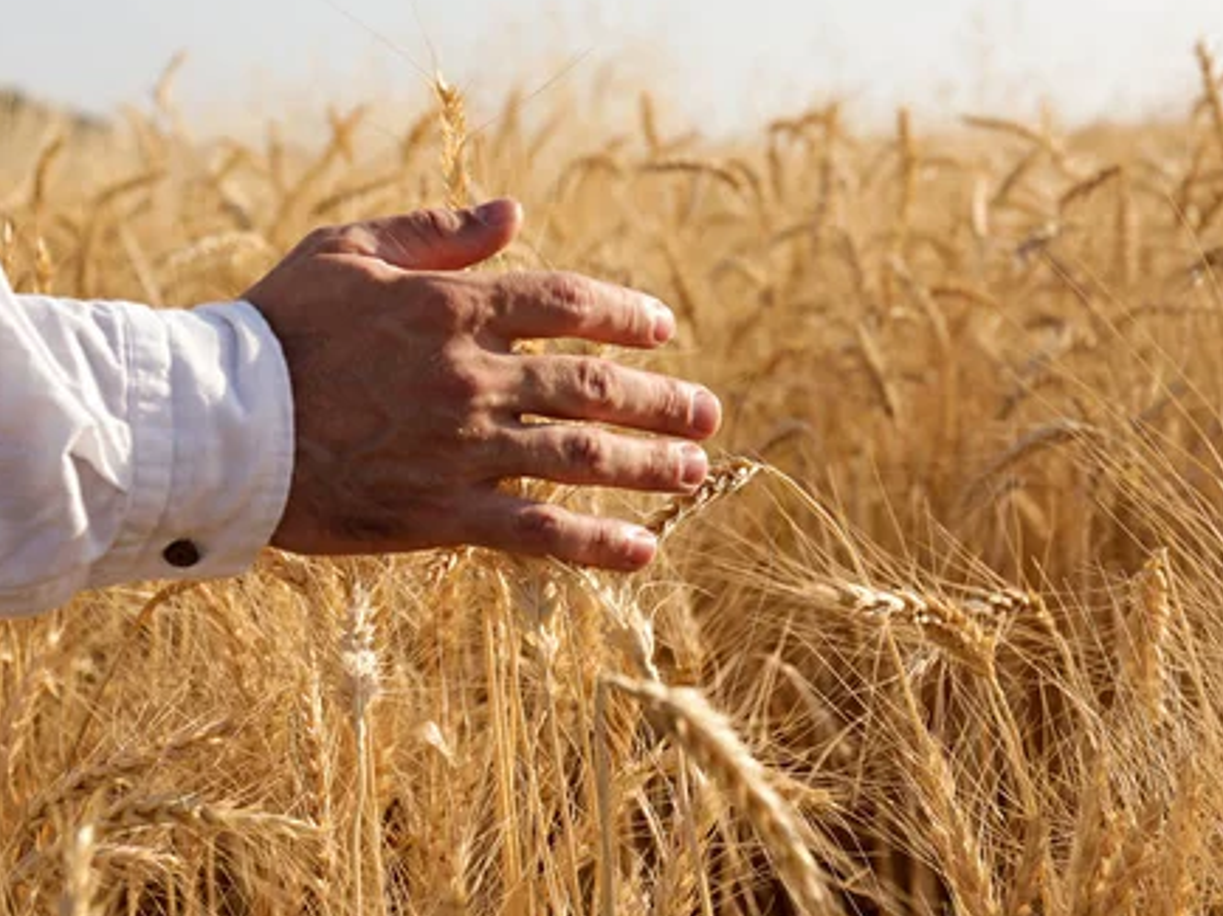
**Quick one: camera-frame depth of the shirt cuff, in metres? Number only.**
0.990

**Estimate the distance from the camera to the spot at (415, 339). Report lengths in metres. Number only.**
1.006

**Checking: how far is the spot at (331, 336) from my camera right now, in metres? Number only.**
1.017

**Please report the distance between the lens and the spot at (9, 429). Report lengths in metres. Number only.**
0.972

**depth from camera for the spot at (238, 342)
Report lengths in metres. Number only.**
1.010

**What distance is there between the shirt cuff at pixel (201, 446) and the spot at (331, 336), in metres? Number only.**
0.066

